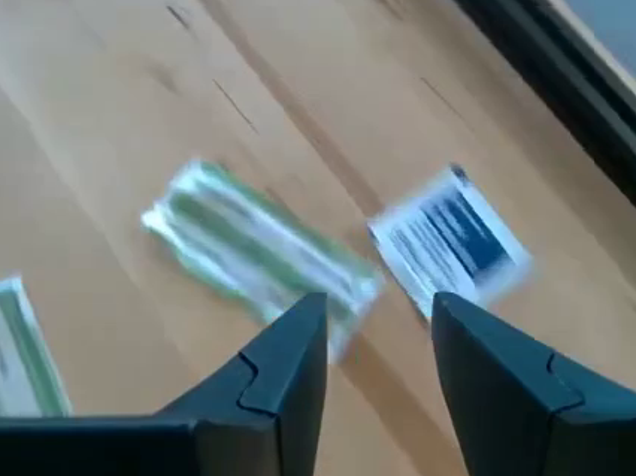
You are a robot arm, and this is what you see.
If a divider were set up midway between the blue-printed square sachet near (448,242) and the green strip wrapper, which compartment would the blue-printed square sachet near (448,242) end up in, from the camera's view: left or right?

Right.

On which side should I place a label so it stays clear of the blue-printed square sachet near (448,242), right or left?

Left.

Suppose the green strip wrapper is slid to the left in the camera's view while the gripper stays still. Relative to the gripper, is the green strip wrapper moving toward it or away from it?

Away from it.

